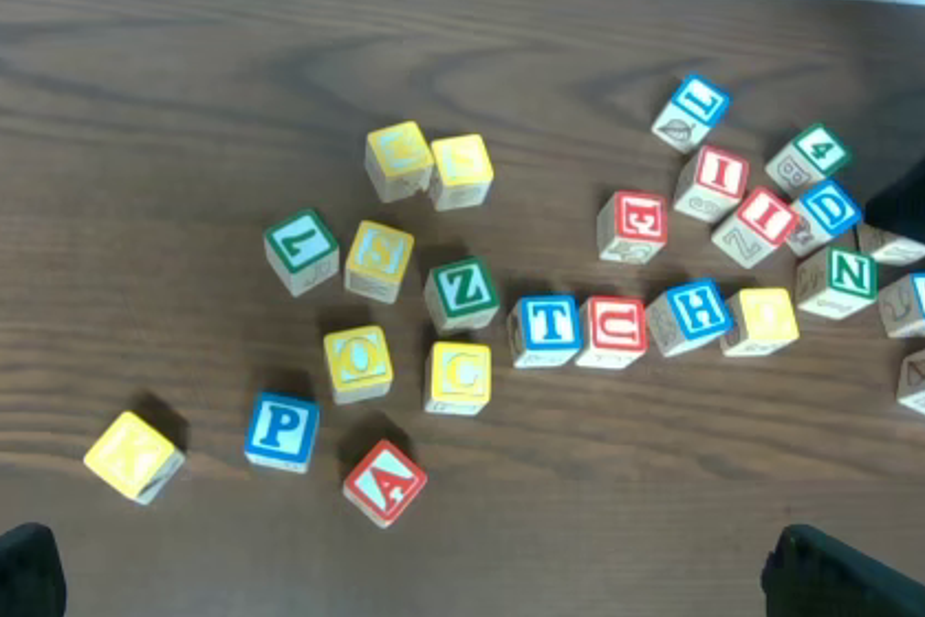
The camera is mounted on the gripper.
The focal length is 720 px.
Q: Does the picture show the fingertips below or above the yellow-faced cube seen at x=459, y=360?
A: The fingertips appear below the yellow-faced cube seen at x=459, y=360 in the picture.
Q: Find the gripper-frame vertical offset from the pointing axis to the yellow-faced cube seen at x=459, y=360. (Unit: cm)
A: You'd move 10.8 cm down.
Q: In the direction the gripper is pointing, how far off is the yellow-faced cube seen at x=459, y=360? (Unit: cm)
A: 24.4 cm in the pointing direction.
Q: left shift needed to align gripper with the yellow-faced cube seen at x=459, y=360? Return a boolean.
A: false
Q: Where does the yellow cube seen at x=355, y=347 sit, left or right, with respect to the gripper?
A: left
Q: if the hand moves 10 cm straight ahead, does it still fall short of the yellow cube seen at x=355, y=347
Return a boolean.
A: true
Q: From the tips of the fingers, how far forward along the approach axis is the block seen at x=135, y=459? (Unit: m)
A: The block seen at x=135, y=459 is 0.194 m ahead.
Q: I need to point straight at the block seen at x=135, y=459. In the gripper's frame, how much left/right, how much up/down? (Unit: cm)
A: The in-plane displacement from the gripper axis to the block seen at x=135, y=459 amounts to 12.5 cm to the left and 13.2 cm down.
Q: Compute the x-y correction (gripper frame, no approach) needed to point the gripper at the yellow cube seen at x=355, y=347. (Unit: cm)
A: Go 2.6 cm to the left and 10.1 cm down.
